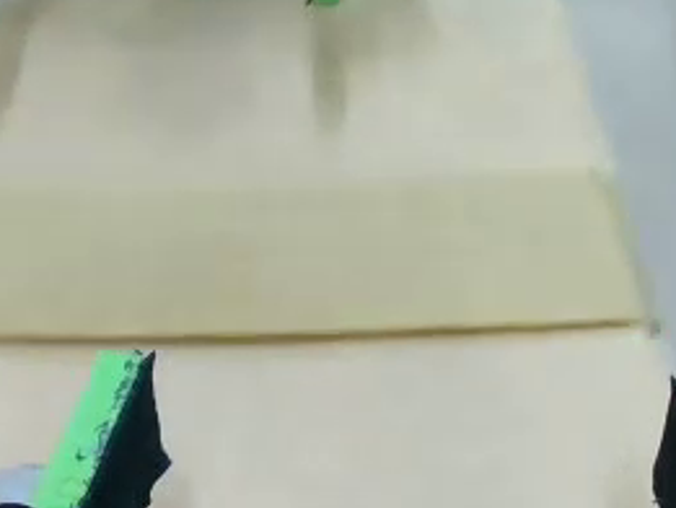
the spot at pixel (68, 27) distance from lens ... 27 cm
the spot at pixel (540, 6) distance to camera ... 28 cm
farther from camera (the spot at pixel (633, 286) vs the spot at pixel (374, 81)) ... the spot at pixel (374, 81)
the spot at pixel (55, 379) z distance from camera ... 20 cm
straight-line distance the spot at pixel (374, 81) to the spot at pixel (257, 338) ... 9 cm
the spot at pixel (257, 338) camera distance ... 21 cm
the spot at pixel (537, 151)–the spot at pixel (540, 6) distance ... 6 cm
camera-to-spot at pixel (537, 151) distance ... 24 cm
